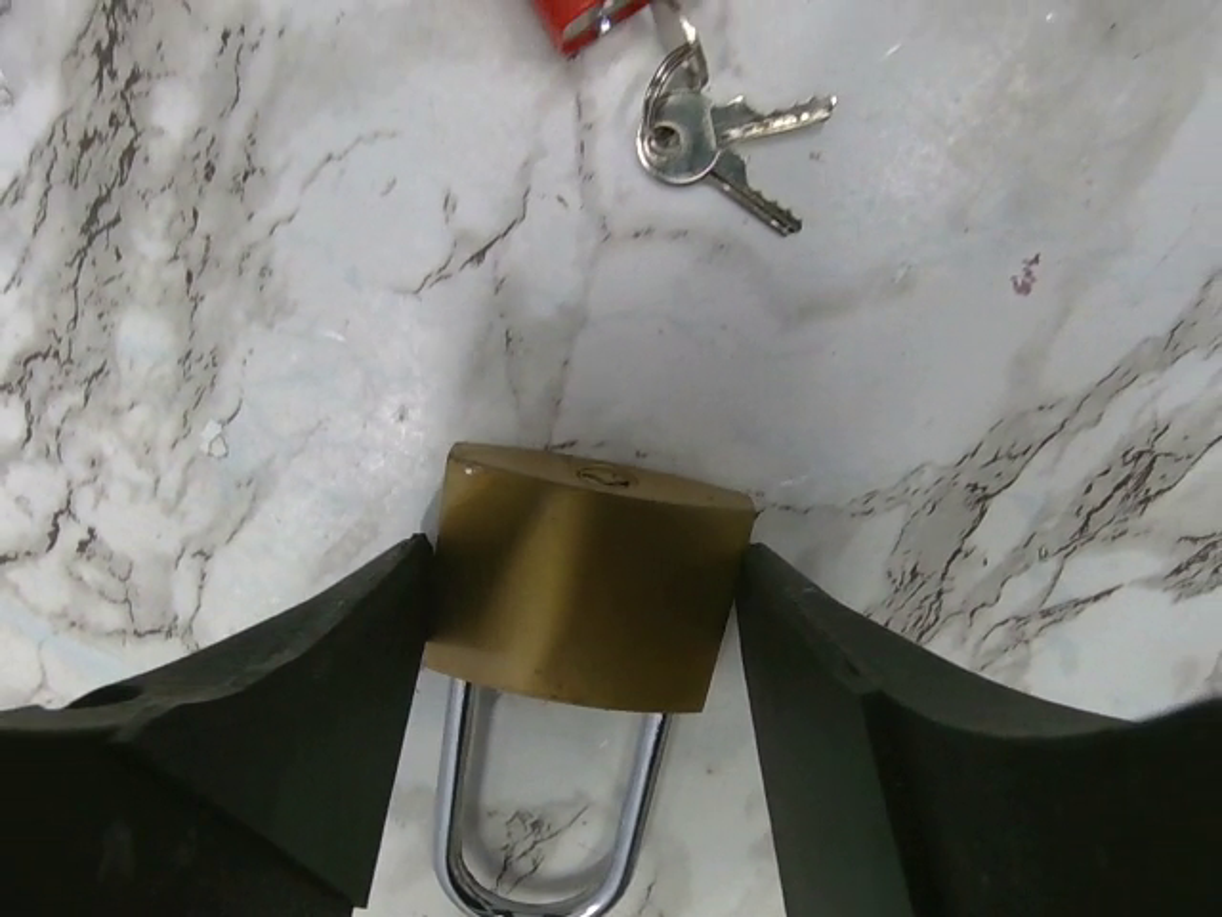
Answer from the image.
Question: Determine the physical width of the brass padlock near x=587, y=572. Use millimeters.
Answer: roughly 56 mm

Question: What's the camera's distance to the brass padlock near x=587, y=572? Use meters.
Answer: roughly 0.13 m

